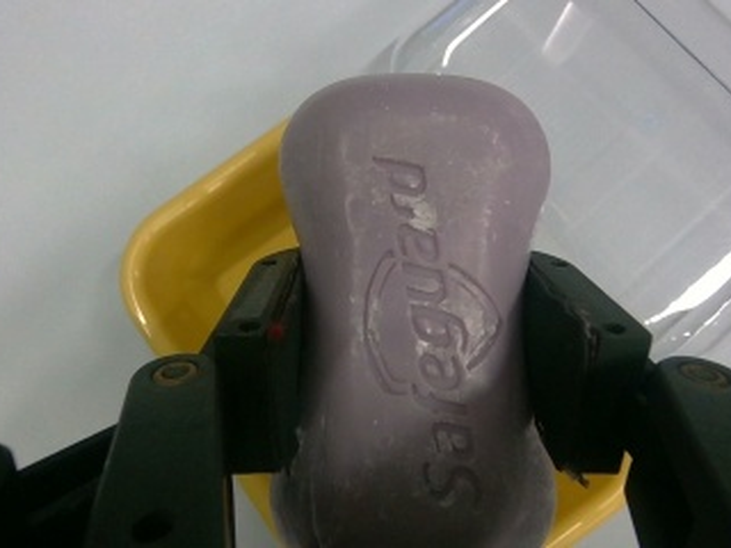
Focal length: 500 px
nearer the camera, the pale purple soap bar near (416, 309) or the yellow soap dish near (193, 268) ... The pale purple soap bar
pixel (684, 254) observed depth ... 16.2 centimetres
depth order pixel (633, 165) vs pixel (332, 391) - farther ... Pixel (633, 165)
pixel (633, 142) depth from viewpoint ... 16.6 centimetres
pixel (231, 124) depth ... 17.2 centimetres
